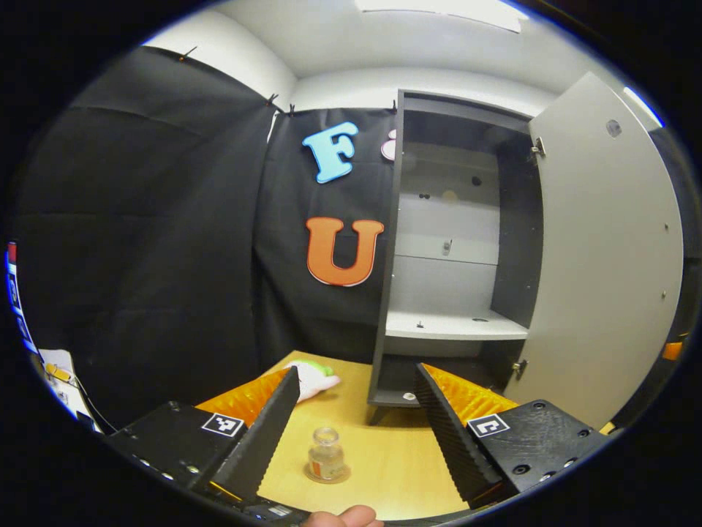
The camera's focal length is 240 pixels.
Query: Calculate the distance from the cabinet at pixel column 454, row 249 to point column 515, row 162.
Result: About 0.348 m
